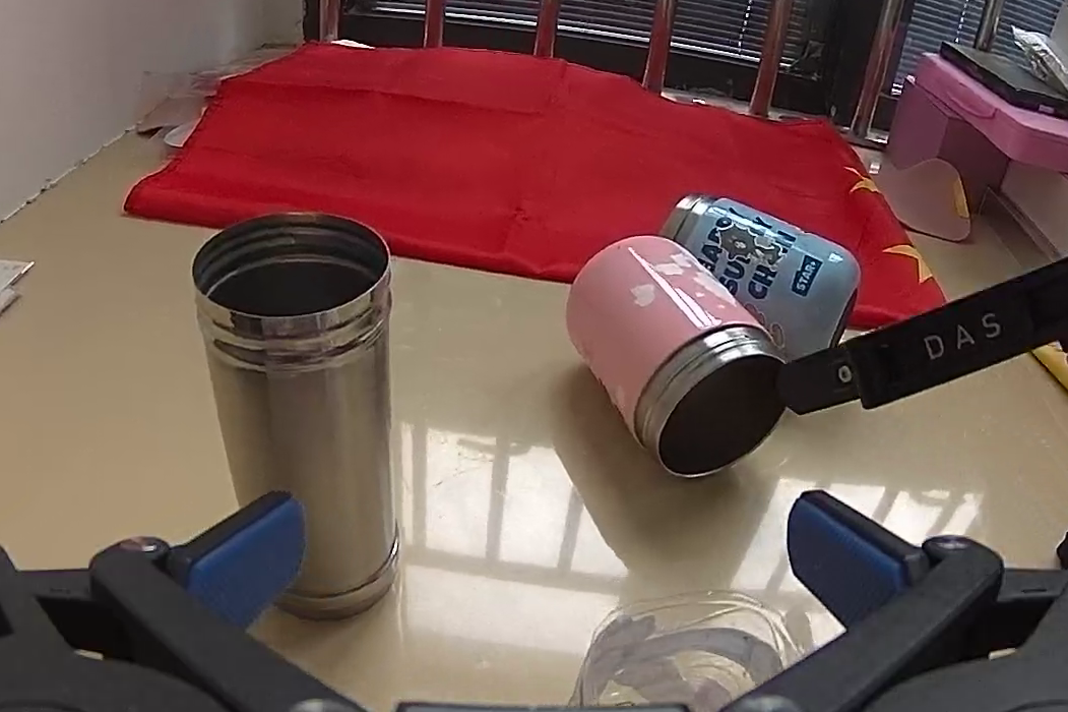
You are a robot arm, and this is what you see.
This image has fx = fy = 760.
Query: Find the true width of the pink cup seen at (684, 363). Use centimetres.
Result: 7.6 centimetres wide.
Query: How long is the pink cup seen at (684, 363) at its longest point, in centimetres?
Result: Somewhere around 12.8 centimetres.
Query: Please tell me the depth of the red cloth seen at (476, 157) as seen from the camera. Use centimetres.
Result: 60.6 centimetres from the camera.
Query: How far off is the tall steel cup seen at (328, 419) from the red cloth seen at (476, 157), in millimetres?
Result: It comes to 409 millimetres.
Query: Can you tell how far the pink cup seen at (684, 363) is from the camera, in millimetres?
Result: It's 335 millimetres away.
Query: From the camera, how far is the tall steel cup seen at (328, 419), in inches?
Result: Its depth is about 9.0 inches.
